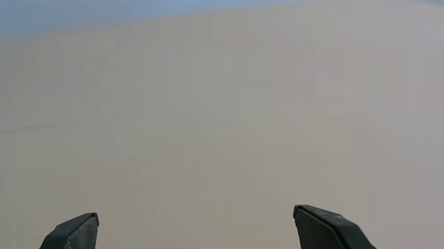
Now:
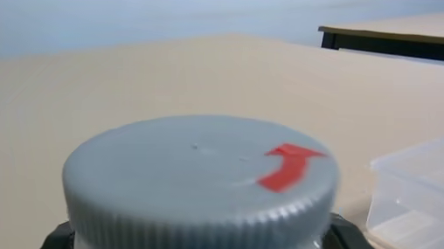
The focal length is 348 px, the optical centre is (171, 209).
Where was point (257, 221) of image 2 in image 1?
out of view
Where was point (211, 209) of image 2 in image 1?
out of view
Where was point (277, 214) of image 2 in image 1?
out of view
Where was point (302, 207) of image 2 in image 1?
out of view
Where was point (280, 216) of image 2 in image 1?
out of view
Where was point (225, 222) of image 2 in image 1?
out of view
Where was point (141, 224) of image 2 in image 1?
out of view
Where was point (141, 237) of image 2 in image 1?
out of view
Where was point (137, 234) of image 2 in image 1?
out of view
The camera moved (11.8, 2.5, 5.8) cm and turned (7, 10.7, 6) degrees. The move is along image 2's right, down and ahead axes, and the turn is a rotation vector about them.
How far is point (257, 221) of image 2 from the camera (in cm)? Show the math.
In image 1: out of view, so can't triangulate
Depth ≈ 6.5 cm
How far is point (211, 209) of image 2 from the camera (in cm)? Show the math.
In image 1: out of view, so can't triangulate
Depth ≈ 6.5 cm
